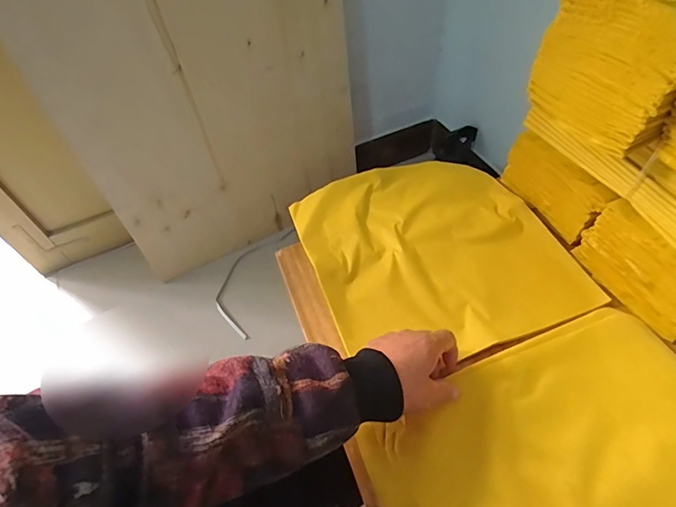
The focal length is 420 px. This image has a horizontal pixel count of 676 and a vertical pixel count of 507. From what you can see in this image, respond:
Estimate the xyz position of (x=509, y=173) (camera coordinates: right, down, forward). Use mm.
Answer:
(240, -112, 588)

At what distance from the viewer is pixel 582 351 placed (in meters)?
0.431

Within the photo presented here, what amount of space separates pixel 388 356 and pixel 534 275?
23.5 cm

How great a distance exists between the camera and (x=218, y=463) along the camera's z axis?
299 millimetres

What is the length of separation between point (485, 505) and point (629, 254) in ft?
0.989

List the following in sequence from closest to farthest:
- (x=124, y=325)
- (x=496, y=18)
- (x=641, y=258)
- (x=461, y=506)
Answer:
(x=461, y=506) < (x=641, y=258) < (x=496, y=18) < (x=124, y=325)

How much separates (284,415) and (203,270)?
86.7 centimetres

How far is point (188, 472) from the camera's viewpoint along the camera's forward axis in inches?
11.21

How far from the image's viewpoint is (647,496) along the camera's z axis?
1.154ft

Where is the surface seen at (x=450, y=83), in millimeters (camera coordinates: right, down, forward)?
(313, -473, 1172)

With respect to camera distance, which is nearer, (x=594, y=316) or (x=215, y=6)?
(x=594, y=316)

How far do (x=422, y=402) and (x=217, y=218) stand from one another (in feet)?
2.731

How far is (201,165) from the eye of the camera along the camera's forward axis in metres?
0.941

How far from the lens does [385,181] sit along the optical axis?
63.0 centimetres

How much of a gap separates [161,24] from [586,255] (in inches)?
31.59

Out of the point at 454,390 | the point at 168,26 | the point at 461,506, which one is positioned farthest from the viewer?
the point at 168,26

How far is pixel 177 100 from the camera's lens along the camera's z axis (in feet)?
2.617

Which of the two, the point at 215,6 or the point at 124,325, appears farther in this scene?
the point at 124,325

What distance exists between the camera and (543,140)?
1.717 feet

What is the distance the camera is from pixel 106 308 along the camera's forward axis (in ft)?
3.821

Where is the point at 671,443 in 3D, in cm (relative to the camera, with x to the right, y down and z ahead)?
(29.6, 16.9, 37.4)

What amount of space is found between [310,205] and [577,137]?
0.339 meters
